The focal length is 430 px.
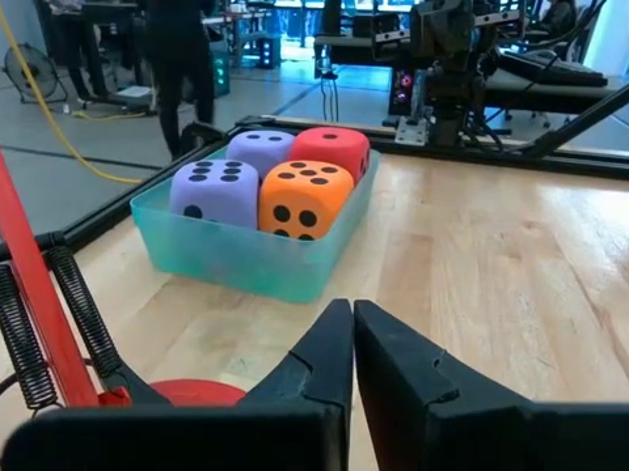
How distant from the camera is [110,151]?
3.136 metres

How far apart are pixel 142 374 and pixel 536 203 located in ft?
1.691

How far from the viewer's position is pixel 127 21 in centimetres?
391.8

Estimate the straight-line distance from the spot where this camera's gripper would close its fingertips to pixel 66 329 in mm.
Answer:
120

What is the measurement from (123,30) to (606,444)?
484.4cm

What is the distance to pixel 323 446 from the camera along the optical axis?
1.40 inches

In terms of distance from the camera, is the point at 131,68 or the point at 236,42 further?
the point at 236,42

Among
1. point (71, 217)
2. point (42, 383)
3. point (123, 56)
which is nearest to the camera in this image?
point (42, 383)

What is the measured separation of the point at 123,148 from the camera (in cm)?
320.4

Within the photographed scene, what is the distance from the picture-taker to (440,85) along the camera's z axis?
671 millimetres

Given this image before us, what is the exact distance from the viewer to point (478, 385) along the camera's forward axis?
6.3 centimetres

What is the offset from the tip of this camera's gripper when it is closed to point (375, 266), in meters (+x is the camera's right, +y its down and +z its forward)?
(0.050, 0.010, 0.307)

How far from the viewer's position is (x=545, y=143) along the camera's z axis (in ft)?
2.230

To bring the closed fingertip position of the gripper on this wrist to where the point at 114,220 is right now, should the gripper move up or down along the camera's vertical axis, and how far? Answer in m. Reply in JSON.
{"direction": "up", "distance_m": 0.037}

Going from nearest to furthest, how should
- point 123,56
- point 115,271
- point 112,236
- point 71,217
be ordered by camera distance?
point 115,271, point 112,236, point 71,217, point 123,56

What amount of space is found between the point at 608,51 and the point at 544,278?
5.585 metres

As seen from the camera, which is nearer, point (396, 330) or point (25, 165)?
point (396, 330)

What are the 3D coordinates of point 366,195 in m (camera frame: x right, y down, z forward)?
(0.059, -0.045, 0.486)

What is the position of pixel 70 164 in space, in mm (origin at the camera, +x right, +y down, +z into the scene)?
(-1670, -488, 2873)

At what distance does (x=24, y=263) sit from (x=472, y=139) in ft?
2.240

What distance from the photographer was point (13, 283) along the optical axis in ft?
0.537

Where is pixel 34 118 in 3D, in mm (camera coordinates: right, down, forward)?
(-2545, -1067, 3816)

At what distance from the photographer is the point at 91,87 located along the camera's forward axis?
4055mm

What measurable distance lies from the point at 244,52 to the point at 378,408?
18.154 feet

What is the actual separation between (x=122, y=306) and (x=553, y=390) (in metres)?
0.331

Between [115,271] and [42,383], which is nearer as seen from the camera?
[42,383]

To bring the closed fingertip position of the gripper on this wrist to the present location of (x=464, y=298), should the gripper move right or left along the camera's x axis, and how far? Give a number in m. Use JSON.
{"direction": "right", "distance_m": 0.123}
